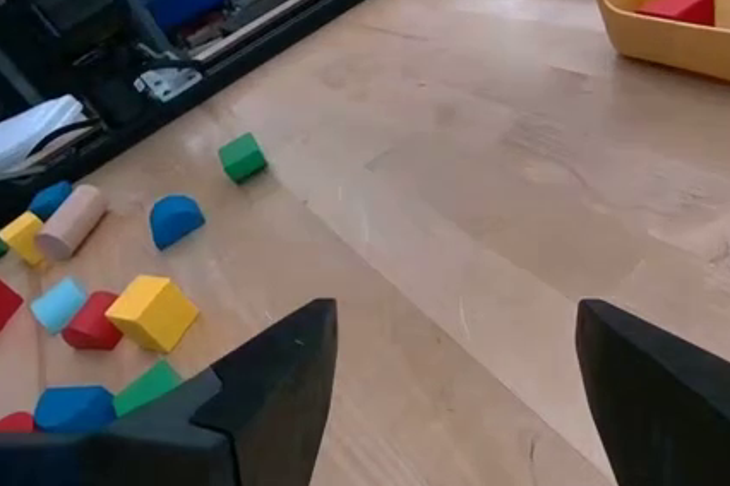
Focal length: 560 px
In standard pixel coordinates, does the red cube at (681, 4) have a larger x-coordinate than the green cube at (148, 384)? Yes.
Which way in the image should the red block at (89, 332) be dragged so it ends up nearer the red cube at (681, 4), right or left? Right.
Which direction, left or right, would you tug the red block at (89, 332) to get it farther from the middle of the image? Left.
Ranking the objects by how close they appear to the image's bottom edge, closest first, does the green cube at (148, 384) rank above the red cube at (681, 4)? Yes.
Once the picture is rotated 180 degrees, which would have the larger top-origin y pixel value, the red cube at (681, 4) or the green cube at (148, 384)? The red cube.
